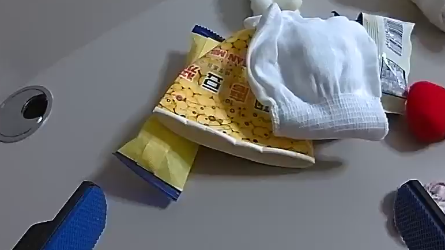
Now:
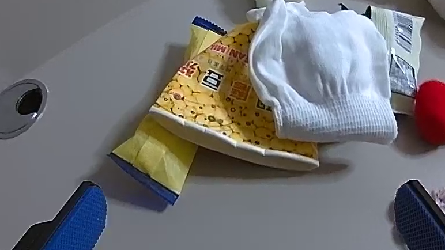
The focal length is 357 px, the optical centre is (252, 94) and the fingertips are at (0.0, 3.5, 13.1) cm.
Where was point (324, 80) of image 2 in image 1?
[318, 81]
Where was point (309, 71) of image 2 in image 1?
[304, 73]
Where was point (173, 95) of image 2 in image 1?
[176, 96]
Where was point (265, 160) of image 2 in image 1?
[263, 157]
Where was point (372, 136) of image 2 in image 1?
[364, 133]
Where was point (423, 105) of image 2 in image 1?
[414, 104]
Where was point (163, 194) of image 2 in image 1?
[166, 190]
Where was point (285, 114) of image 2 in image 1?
[282, 113]
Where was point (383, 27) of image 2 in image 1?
[374, 32]
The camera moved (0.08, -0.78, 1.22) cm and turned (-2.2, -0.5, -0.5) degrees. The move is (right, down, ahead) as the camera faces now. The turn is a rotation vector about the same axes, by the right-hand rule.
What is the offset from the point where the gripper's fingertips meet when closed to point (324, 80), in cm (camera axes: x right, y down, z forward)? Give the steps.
In image 1: (318, 81)
Lens distortion: small
Corrected for the turn = (318, 81) rotated by (2.2, 0.5, 0.5) degrees = (322, 68)
Parallax in y = 68 - 80 = -12 px
Pixels from centre = 68 - 94 = -26 px
Depth = (focal length · move down - pixels from centre · move ahead) / parallax = (357 · (-0.78) - (-26) · 1.22) / (-12) = (-278.46 - (-31.72)) / (-12) = -246.74 / (-12) = 20.6 cm
Right of the camera = (x - centre x) · depth / focal length = (324 - 252) · 20.6 / 357 = 4.2 cm
Down from the camera = (y - centre y) · depth / focal length = (80 - 94) · 20.6 / 357 = -0.8 cm
From the fingertips = (right, down, depth) - fingertips = (4.2, -0.8, 20.6) - (0.0, 3.5, 13.1) = (4.2, -4.3, 7.5) cm
Would the fingertips close on that exact spot? no
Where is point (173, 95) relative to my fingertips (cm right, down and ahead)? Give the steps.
In image 1: (176, 96)
Lens distortion: small
Corrected for the turn = (176, 96) rotated by (2.2, 0.5, 0.5) degrees = (179, 82)
Parallax in y = 82 - 95 = -13 px
Pixels from centre = 82 - 94 = -12 px
Depth = (focal length · move down - pixels from centre · move ahead) / parallax = (357 · (-0.78) - (-12) · 1.22) / (-13) = (-278.46 - (-14.64)) / (-13) = -263.82 / (-13) = 20.3 cm
Right of the camera = (x - centre x) · depth / focal length = (173 - 252) · 20.3 / 357 = -4.5 cm
Down from the camera = (y - centre y) · depth / focal length = (95 - 94) · 20.3 / 357 = 0.1 cm
From the fingertips = (right, down, depth) - fingertips = (-4.5, 0.1, 20.3) - (0.0, 3.5, 13.1) = (-4.5, -3.4, 7.2) cm
Would the fingertips close on that exact spot? no
